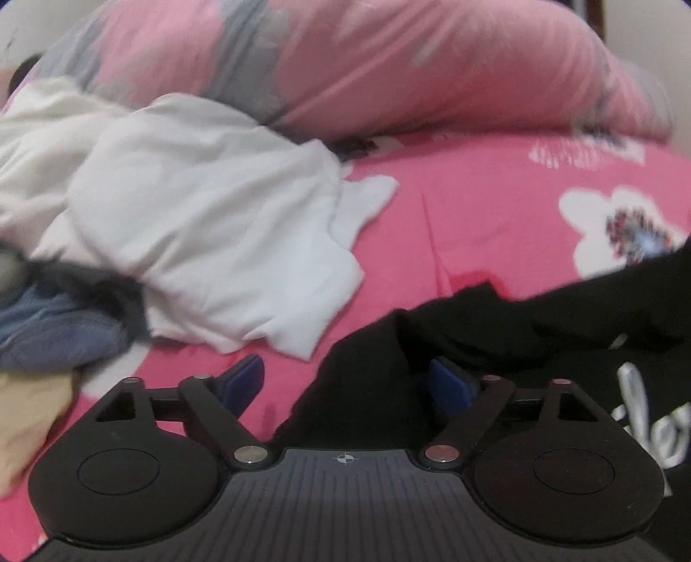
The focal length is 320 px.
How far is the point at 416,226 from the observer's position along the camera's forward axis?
29.9cm

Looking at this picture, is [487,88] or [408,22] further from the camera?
[487,88]

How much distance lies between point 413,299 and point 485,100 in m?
0.377

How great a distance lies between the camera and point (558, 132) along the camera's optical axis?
467mm

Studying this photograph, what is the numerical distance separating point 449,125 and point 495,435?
1.647 ft

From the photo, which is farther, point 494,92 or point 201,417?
point 494,92

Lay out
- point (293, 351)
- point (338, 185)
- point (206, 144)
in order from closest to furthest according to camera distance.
point (293, 351)
point (206, 144)
point (338, 185)

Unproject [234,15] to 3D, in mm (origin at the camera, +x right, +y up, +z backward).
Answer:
(-135, 324, -272)

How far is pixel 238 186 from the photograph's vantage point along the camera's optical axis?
265 mm

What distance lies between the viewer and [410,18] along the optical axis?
296mm

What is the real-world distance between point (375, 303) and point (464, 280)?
0.240 feet

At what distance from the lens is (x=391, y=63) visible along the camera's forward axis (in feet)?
1.105

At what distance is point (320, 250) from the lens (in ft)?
0.880

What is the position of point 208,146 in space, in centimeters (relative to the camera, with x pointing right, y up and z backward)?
(-14.3, 14.4, -29.4)

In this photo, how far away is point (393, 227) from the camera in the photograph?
11.91 inches

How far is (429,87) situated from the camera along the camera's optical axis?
0.377 meters

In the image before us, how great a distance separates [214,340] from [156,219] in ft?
0.353
